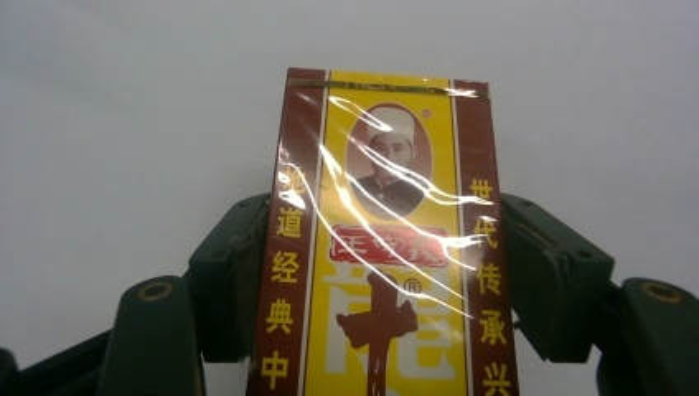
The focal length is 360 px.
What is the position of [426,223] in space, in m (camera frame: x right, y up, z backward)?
(0.018, -0.006, -0.084)

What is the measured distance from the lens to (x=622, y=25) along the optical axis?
0.205 metres

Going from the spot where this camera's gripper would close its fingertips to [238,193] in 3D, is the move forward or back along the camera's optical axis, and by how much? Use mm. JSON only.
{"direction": "forward", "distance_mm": 41}

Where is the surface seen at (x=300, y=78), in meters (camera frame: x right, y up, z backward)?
(-0.013, 0.032, -0.097)

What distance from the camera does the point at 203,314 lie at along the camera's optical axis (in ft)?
0.222

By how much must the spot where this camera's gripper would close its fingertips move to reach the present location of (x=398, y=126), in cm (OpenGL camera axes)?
(0.4, 2.5, 2.0)

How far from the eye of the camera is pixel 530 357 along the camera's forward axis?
127 millimetres

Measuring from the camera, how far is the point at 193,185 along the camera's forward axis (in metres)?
0.155

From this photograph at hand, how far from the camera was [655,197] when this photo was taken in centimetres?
16.0

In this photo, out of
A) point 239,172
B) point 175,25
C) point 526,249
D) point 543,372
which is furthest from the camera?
point 175,25

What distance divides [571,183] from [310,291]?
139 millimetres

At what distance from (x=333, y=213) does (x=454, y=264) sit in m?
0.030

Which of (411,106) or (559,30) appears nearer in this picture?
(411,106)

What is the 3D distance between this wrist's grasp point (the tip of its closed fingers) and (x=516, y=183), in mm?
82

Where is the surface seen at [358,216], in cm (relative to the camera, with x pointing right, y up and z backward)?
(0.2, -0.5, -8.5)

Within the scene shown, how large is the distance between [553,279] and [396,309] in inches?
1.24

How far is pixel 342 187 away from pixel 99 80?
6.50 inches

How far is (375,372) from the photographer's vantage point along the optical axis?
0.241 feet

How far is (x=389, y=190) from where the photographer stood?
87 millimetres

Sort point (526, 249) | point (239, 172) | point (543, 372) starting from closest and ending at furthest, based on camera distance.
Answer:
point (526, 249), point (543, 372), point (239, 172)

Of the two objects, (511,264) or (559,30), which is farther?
(559,30)

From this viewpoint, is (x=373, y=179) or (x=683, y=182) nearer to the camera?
(x=373, y=179)

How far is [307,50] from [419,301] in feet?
0.511

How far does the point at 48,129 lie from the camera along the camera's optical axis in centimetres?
16.6

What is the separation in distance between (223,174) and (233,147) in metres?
0.014

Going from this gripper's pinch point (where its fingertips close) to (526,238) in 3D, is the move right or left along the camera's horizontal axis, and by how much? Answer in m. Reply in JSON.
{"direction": "right", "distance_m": 0.029}

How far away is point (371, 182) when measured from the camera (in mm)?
88
